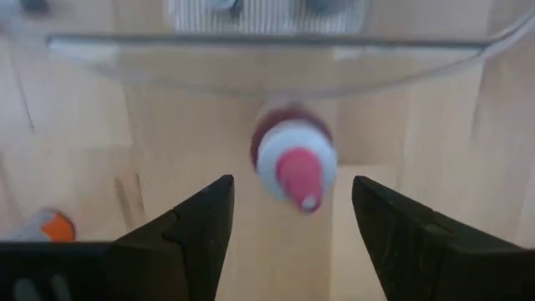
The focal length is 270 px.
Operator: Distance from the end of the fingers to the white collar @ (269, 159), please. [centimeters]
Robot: 2.5
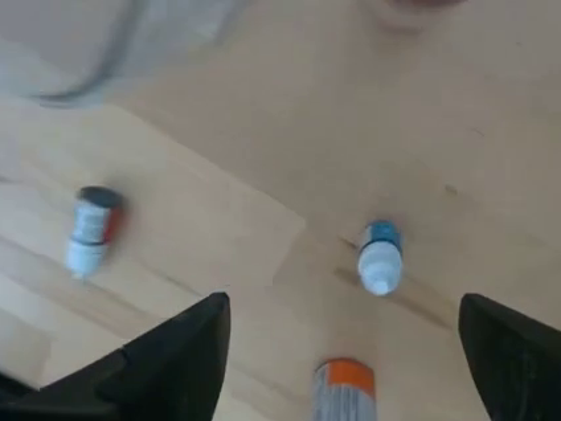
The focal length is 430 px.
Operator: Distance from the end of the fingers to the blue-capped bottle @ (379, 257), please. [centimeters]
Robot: 7.0
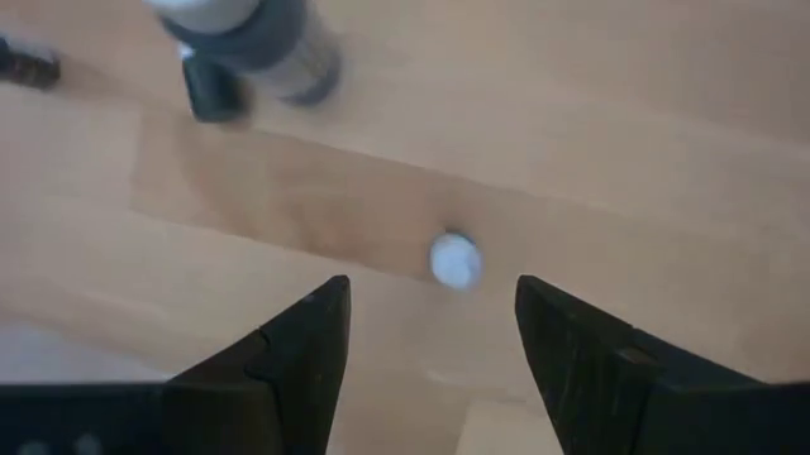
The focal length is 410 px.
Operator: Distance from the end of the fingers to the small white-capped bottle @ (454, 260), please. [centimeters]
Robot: 5.0
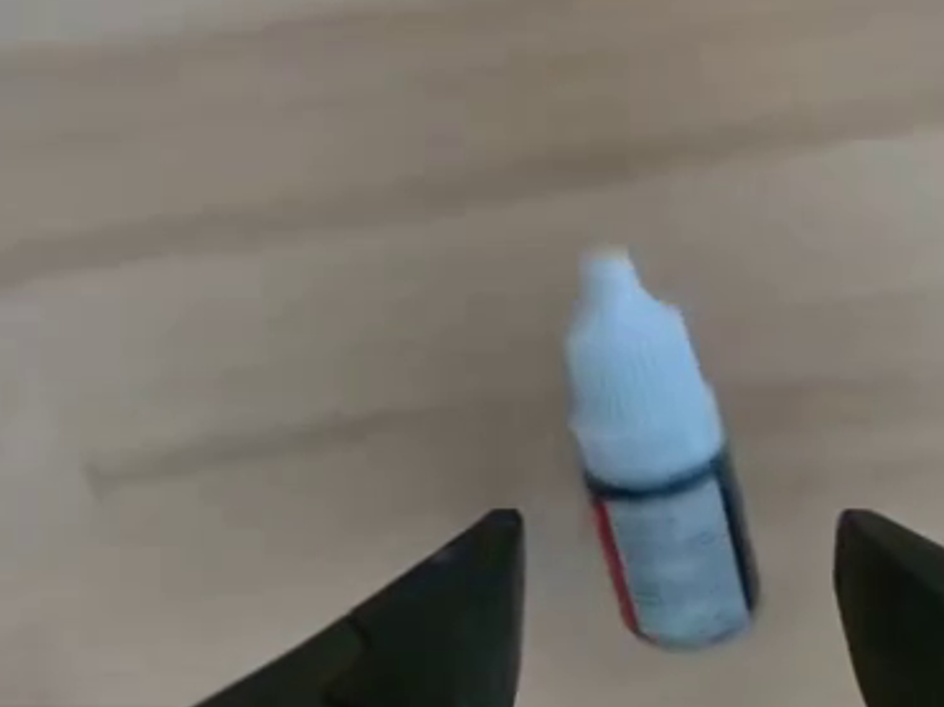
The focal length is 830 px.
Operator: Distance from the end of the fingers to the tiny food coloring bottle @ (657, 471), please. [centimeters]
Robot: 1.7
